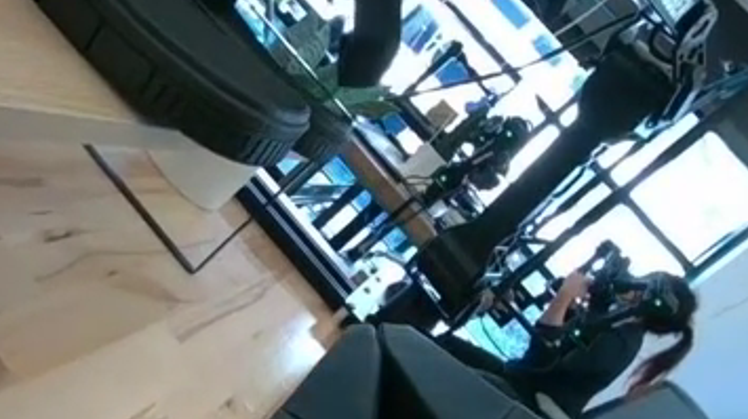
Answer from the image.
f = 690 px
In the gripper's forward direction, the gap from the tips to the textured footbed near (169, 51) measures 14 cm.
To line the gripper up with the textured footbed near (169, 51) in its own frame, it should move 6 cm left and 4 cm up.
